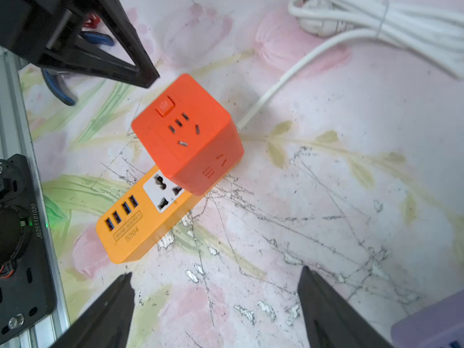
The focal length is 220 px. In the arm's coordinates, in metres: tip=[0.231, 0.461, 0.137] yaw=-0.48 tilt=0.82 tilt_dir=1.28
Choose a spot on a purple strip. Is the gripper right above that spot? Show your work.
Purple strip: at (462, 323)
Where the gripper would land: (240, 263)
Gap right in the picture ~ 0.143 m
Gap up in the picture ~ -0.027 m
Picture right, in the arm's axes = (cos(yaw), sin(yaw)) = (cos(-0.48), sin(-0.48)) = (0.887, -0.462)
Picture up, in the arm's axes = (-sin(yaw), cos(yaw)) = (0.462, 0.887)
Move = gap right * picture right + gap up * picture up = 0.143 * (0.887, -0.462) + (-0.027) * (0.462, 0.887) = (0.114, -0.090) m
Target = tip + move = (0.231, 0.461) + (0.114, -0.090) = (0.345, 0.371) m
Distance to move = sqrt(0.114**2 + (-0.090)**2) = 0.145 m
Lined up (within 0.02 m)? 0.145 >= 0.02, so no
